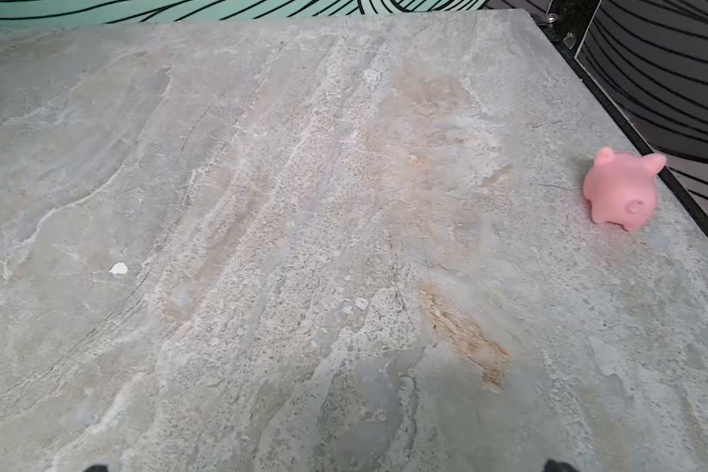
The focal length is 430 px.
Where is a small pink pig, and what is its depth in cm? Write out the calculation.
Location: (622, 191)
Opposite edges: (614, 224), (628, 152)
Apparent size = √((628 − 614)² + (224 − 152)²) = 73 px
Physical size ≈ 3.7 cm
Distance = focal length × physical size / apparent size = 430 × 3.7 / 73 = 21.8 cm
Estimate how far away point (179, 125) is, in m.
0.287
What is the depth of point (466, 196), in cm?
25.0
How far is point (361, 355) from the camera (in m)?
0.190
